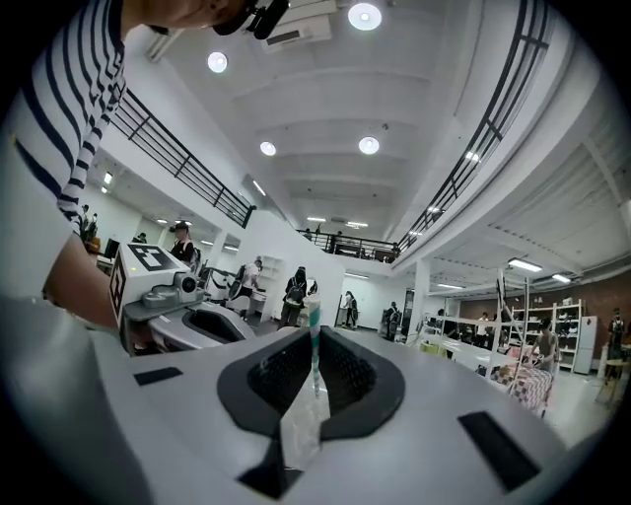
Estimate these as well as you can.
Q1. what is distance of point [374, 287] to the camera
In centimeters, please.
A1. 600.6 centimeters

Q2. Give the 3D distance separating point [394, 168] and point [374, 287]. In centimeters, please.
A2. 468.9 centimeters

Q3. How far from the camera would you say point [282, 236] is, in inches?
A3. 188.8 inches

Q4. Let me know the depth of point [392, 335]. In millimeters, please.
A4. 5054 millimeters

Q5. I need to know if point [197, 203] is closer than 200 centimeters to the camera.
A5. nope

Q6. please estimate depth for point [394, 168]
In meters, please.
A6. 4.394 meters

